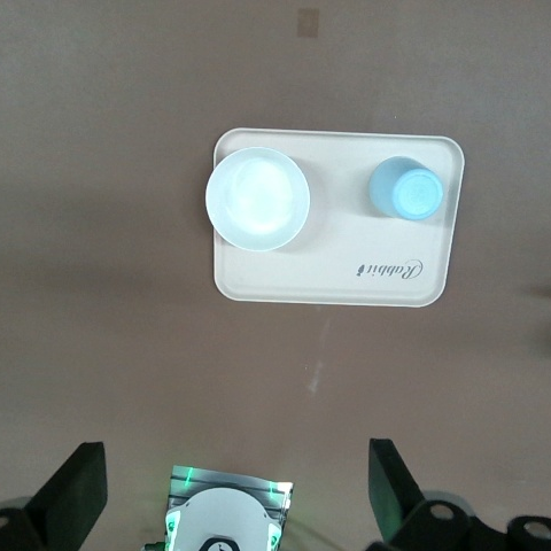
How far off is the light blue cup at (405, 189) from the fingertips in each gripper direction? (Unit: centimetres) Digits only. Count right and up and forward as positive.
+15.8, +13.1, +32.4
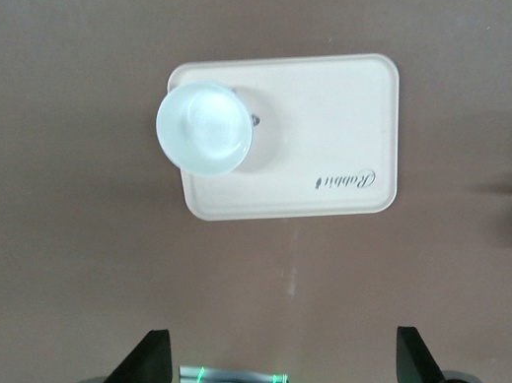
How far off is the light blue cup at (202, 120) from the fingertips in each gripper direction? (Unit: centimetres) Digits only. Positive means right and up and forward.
-13.4, +12.6, +36.1
